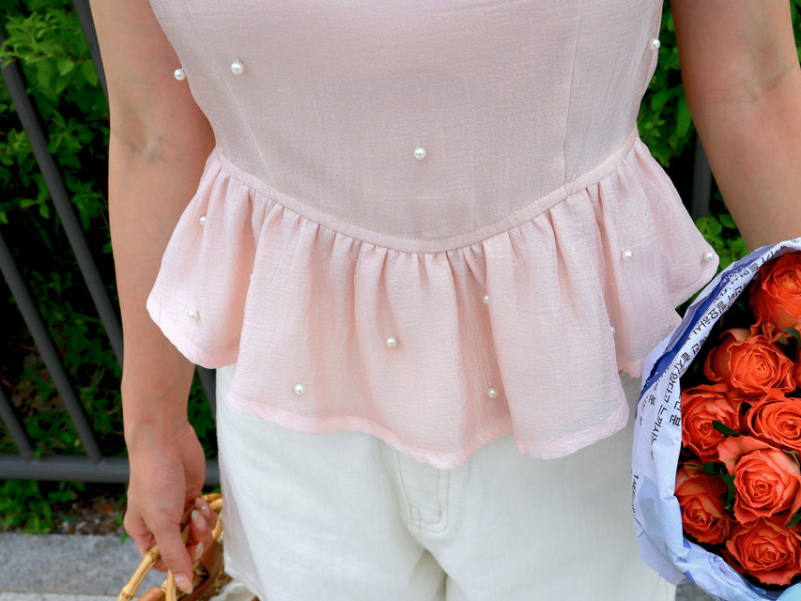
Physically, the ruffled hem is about 16.2 inches in length.
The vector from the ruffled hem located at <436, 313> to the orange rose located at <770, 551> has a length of 10.8 inches.
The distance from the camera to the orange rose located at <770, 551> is 27.2 inches.
